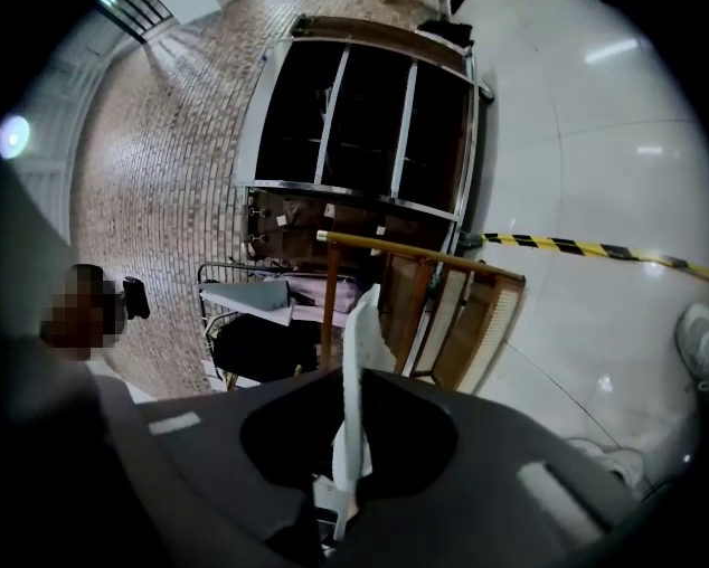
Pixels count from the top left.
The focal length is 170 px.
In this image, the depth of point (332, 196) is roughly 59 cm.
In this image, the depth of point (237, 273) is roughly 106 cm.
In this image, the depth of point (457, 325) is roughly 75 cm.
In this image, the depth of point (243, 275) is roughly 107 cm.
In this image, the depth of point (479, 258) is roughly 69 cm.
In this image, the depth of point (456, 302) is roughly 73 cm.
